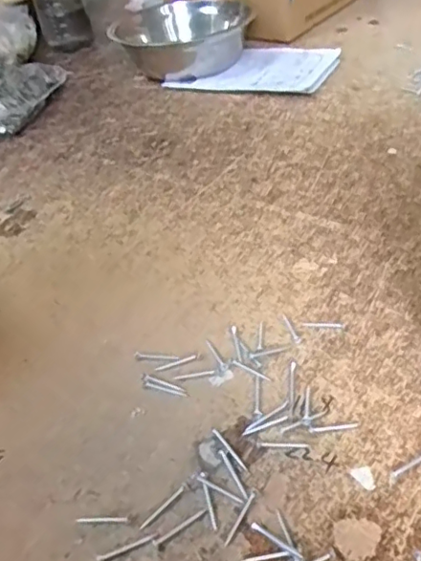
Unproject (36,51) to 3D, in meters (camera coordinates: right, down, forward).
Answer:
(-0.302, -0.402, 1.013)

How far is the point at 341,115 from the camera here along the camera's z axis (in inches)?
26.88

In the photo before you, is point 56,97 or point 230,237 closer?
point 230,237

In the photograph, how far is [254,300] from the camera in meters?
0.464

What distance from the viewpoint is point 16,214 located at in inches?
23.72

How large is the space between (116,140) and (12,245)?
0.692ft

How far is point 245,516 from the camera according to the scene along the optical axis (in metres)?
0.330

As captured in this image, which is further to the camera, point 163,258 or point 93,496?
point 163,258

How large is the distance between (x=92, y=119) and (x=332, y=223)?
1.269 ft

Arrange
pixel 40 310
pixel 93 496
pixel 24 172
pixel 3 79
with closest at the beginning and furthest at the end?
pixel 93 496
pixel 40 310
pixel 24 172
pixel 3 79

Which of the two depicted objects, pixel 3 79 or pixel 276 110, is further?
pixel 3 79

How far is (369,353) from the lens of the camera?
407 millimetres

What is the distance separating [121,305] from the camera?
1.555 feet

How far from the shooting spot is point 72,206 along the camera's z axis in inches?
23.70

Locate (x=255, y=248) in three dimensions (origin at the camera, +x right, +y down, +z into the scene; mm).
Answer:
(41, -28, 512)

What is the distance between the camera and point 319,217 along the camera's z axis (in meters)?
0.536

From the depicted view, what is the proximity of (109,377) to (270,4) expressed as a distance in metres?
0.653

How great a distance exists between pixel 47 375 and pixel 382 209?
0.328 meters

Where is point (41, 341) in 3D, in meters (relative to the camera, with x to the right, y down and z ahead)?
(-0.132, 0.048, 0.461)

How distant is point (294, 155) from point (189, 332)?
0.913ft

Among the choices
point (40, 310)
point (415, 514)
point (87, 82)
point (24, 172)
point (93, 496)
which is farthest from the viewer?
point (87, 82)

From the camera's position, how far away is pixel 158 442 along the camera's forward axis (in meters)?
0.376

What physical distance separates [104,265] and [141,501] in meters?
0.231
